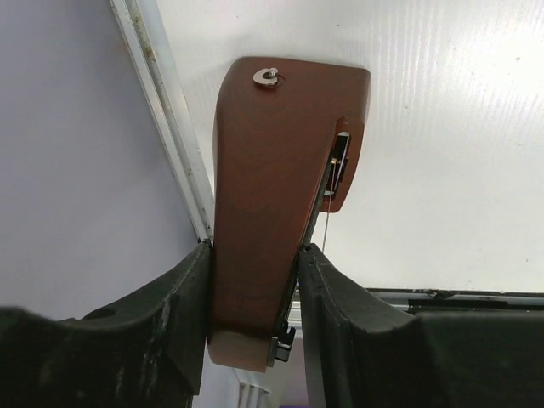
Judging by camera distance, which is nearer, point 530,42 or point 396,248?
point 530,42

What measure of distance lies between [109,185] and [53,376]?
0.262 m

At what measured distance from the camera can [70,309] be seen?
236 millimetres

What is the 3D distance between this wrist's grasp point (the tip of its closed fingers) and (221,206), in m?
0.026

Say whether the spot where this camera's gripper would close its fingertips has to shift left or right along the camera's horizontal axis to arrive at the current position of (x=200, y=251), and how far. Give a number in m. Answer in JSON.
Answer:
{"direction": "left", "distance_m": 0.022}

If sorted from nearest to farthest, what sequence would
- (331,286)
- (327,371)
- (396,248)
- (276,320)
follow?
(327,371) → (331,286) → (276,320) → (396,248)

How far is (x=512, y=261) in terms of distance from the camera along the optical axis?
34.3 centimetres

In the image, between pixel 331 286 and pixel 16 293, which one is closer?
pixel 331 286

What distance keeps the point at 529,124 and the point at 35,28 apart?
0.349m

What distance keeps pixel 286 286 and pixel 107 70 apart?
9.39 inches

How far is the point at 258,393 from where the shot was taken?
1.982 feet

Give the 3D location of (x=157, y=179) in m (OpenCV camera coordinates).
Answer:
(-0.119, -0.029, 0.340)

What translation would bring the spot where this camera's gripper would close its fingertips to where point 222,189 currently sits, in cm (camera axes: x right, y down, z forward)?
(-1.8, -2.8, 0.8)

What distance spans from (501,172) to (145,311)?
1.014 ft

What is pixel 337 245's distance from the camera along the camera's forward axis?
365 millimetres

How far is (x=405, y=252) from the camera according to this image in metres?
0.358

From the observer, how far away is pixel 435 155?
27.9cm

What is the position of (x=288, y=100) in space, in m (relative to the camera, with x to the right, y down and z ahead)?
(0.009, -0.064, 0.198)

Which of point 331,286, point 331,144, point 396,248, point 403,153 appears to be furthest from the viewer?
point 396,248

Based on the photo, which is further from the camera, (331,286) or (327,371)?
(331,286)

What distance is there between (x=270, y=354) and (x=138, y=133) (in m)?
0.251

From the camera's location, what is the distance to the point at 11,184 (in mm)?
192

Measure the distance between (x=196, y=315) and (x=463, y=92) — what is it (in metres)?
0.249

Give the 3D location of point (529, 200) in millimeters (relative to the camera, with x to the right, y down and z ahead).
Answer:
(228, -7, 293)

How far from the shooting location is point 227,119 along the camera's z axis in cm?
18.5

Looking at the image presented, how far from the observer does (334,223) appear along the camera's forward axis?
13.59 inches

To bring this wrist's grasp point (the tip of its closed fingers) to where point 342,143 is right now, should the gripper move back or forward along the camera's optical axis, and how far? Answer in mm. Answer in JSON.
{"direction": "forward", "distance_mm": 54}
